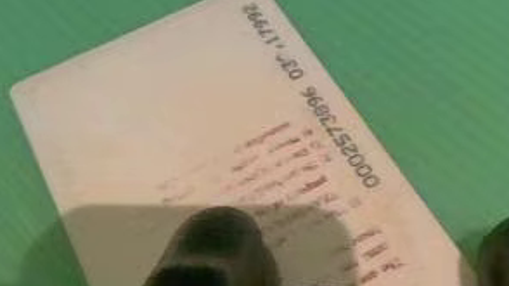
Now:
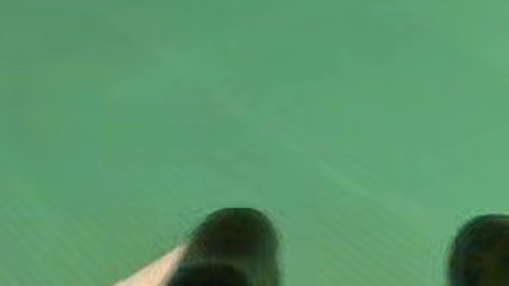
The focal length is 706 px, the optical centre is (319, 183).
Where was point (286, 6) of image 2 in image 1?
out of view
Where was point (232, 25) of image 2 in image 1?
out of view
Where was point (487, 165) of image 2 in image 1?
out of view
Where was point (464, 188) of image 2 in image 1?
out of view
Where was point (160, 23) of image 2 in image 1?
out of view
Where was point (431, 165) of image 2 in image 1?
out of view
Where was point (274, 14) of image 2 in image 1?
out of view
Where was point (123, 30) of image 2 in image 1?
out of view
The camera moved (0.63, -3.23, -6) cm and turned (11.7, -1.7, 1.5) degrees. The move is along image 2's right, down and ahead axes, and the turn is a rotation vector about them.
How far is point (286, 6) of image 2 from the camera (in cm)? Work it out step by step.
Match in image 1: out of view, so can't triangulate
Depth by eye ≈ 28.4 cm
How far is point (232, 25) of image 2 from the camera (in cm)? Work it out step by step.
Match in image 1: out of view, so can't triangulate
Depth by eye ≈ 27.9 cm
